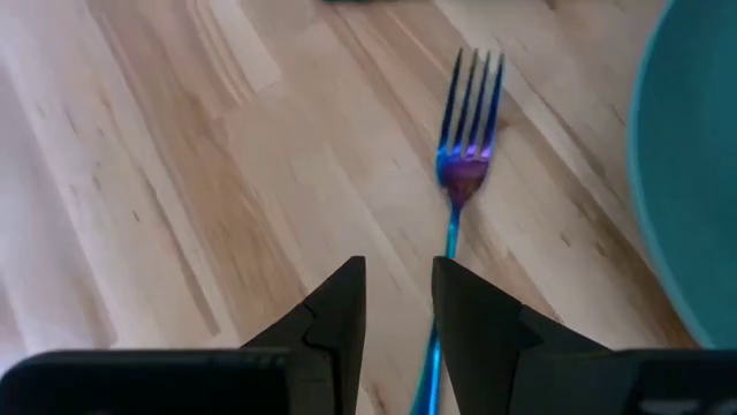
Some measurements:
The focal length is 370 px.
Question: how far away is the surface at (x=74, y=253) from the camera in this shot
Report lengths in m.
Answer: about 0.194 meters

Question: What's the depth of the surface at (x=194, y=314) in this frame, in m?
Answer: about 0.179 meters

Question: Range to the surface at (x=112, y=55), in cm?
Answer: about 21.8 centimeters

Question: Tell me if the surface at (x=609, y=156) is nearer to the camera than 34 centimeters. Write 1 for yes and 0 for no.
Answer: 1

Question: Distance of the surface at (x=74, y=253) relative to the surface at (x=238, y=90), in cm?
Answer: about 12.2 centimeters

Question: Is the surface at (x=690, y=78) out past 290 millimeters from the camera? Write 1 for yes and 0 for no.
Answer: 0

